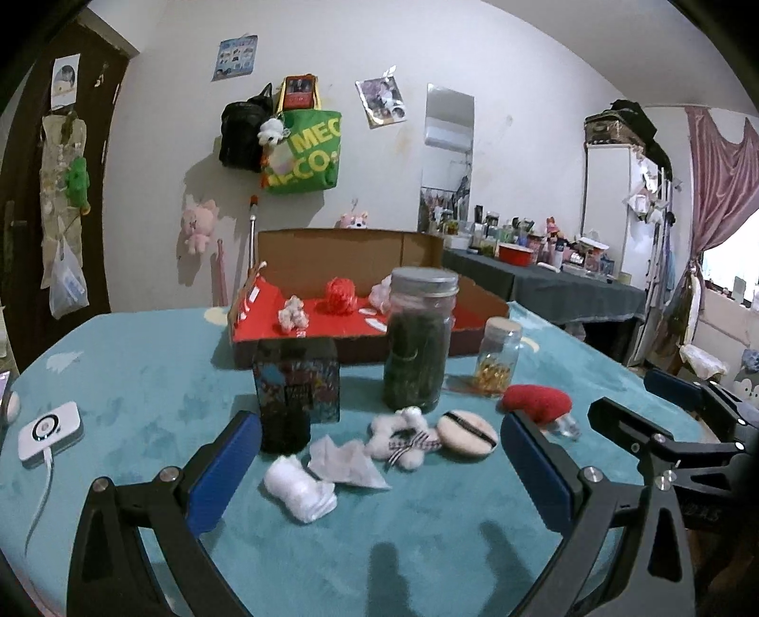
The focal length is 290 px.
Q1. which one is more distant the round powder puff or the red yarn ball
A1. the red yarn ball

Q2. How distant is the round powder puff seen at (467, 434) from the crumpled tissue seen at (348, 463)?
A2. 0.097 m

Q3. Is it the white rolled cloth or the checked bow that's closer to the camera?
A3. the white rolled cloth

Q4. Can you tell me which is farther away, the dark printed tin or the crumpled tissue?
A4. the dark printed tin

